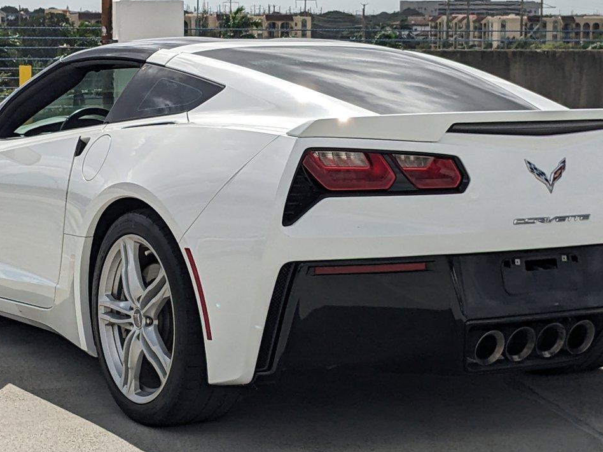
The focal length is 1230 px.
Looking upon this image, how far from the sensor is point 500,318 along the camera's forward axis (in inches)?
151

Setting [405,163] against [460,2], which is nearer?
[405,163]

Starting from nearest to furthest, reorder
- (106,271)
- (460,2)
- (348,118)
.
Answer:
1. (348,118)
2. (106,271)
3. (460,2)

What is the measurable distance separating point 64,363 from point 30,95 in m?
1.21

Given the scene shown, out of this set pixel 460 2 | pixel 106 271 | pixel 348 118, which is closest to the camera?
pixel 348 118

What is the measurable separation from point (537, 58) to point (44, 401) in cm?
1703

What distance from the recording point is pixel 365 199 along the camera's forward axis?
12.1 ft

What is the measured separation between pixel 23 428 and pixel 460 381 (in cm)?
172

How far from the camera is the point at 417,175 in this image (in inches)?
147

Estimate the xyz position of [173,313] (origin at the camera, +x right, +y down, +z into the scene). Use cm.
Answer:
(-42, 28, 402)

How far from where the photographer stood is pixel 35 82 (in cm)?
546

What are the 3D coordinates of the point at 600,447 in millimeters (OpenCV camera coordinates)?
(985, 728, 4056)

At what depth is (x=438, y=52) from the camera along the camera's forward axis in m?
20.7

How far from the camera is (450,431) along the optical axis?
13.9ft

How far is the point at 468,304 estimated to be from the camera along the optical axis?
3.80m

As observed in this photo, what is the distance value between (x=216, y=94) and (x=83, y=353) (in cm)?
161

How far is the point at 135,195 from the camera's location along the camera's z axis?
4203 mm

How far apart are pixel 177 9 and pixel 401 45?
278 inches

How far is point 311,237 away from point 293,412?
1.02 meters

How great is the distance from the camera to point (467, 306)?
3794 millimetres

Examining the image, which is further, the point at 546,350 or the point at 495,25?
the point at 495,25

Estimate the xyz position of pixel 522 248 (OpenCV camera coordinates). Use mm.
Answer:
(693, 70, 3867)

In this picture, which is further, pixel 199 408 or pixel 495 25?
pixel 495 25
